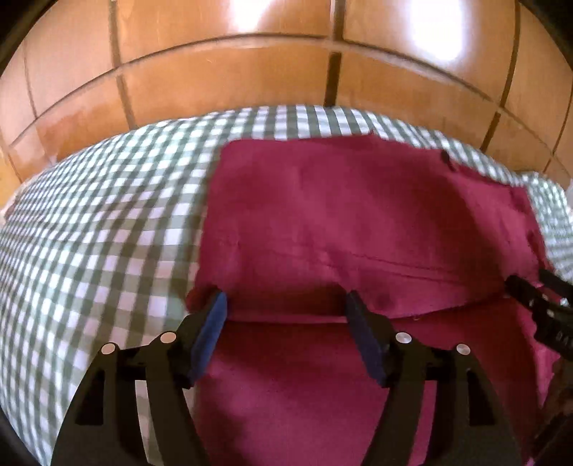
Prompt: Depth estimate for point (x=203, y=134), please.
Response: roughly 0.257 metres

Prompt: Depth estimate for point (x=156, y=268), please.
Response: roughly 0.140 metres

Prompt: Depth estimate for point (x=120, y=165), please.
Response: roughly 0.226 metres

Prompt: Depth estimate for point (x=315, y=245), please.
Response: roughly 0.128 metres

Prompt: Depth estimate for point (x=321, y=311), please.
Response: roughly 0.115 metres

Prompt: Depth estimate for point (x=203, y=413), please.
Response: roughly 0.083 metres

